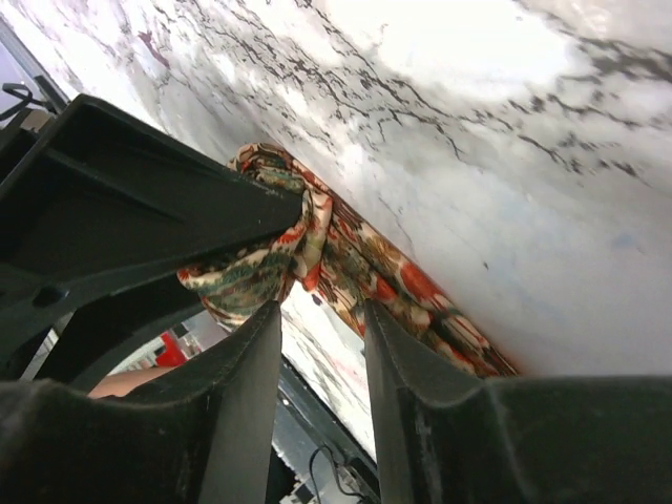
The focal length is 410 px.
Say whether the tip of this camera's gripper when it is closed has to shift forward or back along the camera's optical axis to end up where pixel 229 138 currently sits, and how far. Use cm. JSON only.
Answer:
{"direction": "forward", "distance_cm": 3.7}

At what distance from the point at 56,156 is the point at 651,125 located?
0.483ft

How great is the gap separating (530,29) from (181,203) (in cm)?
11.3

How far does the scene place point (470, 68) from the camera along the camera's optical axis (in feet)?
0.266

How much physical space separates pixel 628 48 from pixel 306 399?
0.358 meters

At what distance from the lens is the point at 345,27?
9.9cm

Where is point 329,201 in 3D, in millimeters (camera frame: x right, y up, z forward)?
(-3, 19, 146)

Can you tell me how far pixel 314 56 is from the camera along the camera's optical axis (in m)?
0.114

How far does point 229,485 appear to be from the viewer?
79mm

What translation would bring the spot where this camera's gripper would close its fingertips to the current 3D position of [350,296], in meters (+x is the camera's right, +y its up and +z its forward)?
(0.011, 0.002, 0.019)

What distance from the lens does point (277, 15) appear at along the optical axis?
11.6cm

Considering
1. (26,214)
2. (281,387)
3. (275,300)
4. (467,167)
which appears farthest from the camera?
(281,387)

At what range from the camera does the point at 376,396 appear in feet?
0.353

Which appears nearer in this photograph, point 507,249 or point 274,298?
point 507,249

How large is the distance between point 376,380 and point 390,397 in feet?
0.088

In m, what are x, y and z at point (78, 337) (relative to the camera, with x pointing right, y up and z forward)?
(-0.097, -0.031, 0.151)

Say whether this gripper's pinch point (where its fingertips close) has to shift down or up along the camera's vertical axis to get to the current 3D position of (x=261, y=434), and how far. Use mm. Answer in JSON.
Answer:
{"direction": "down", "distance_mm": 28}

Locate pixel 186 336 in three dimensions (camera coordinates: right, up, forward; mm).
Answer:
(-339, -183, 914)

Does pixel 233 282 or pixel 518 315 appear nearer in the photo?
pixel 518 315

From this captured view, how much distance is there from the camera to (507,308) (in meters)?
0.110

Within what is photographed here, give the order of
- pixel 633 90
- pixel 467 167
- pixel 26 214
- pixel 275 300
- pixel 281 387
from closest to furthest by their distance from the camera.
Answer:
pixel 633 90 < pixel 467 167 < pixel 26 214 < pixel 275 300 < pixel 281 387

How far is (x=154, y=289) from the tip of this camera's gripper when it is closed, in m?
0.068

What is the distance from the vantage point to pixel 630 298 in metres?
0.082

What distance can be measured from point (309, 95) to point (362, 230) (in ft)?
0.153

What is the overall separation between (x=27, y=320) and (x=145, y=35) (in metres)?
0.149

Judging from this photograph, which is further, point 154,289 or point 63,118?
point 154,289

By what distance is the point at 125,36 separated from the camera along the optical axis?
0.216 m
